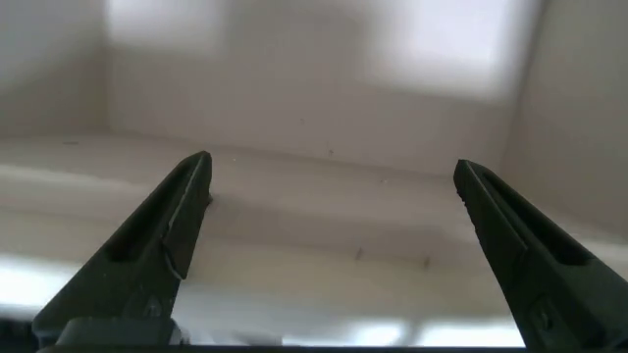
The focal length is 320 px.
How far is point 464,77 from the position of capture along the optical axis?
25.4 cm

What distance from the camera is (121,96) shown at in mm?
260

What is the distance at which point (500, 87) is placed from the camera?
0.838 feet

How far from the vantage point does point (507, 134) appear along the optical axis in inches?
10.46

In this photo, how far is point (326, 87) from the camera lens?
257mm

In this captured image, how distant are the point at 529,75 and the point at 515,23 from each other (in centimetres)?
4.2

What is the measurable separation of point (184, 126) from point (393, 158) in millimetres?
178

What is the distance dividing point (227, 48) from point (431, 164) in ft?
0.630

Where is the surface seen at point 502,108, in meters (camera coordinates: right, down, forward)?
(0.157, -0.055, 0.261)

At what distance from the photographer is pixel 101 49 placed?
9.50 inches

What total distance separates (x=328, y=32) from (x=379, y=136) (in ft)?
0.302

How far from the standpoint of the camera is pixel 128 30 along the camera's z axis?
24.5 centimetres

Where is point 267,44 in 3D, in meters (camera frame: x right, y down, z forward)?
(-0.034, -0.101, 0.247)

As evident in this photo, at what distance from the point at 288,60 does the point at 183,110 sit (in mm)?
96

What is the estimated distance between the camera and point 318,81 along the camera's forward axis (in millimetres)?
256

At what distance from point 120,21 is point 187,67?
0.059 m

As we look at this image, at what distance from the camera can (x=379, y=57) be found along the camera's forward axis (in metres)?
0.250

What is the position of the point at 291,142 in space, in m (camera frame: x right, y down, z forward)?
(-0.017, -0.028, 0.271)
